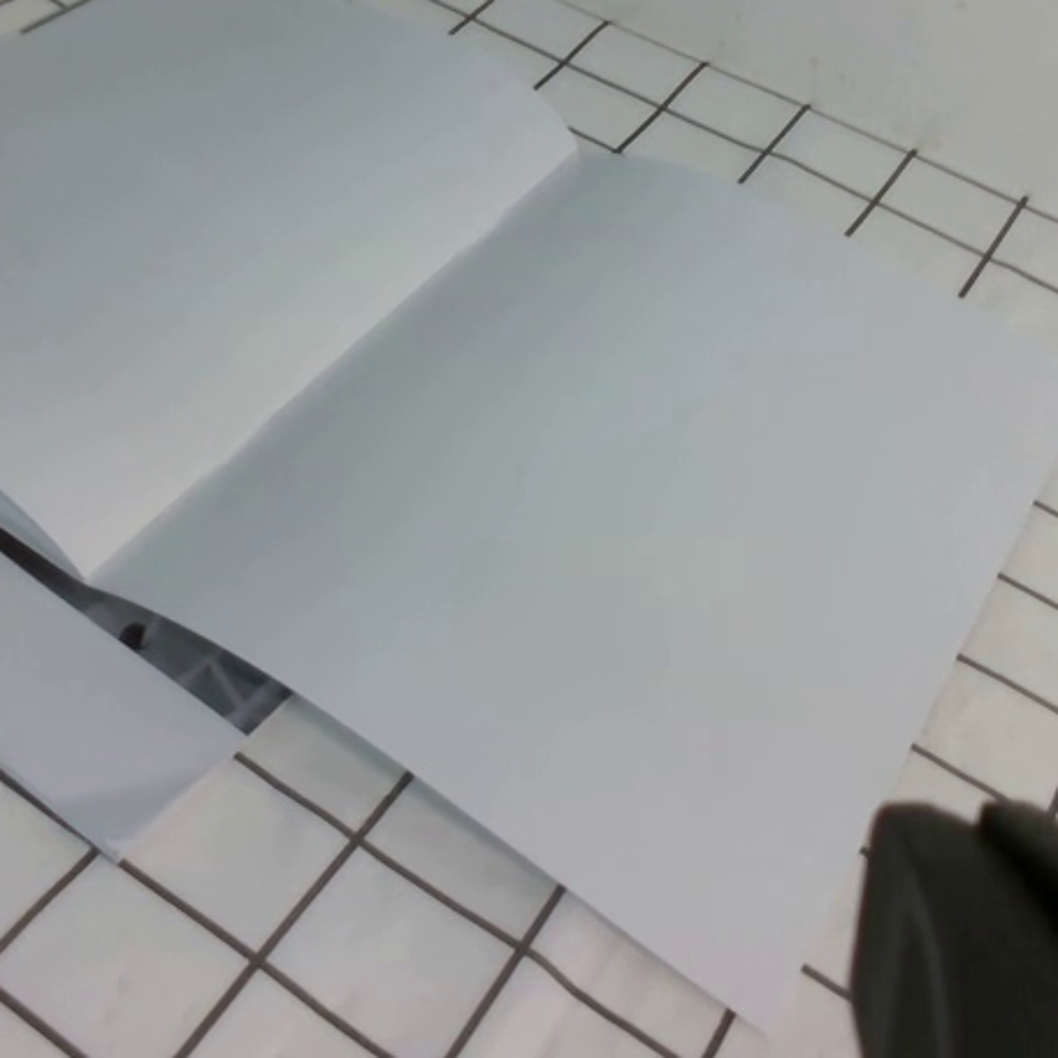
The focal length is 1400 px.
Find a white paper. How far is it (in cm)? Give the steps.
Pixel: (632, 537)
Edges: (375, 333), (928, 703)
Size in the image = √((928 - 375)² + (703 - 333)²) = 665 px
Real size ≈ 21.0 cm
Depth = focal length × real size / size in the image = 1400 × 21.0 / 665 = 44.2 cm
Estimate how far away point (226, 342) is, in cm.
45.5
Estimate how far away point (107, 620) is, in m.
0.39
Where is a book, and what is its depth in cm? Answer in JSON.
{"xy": [611, 490], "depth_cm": 43.7}
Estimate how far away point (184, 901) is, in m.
0.34
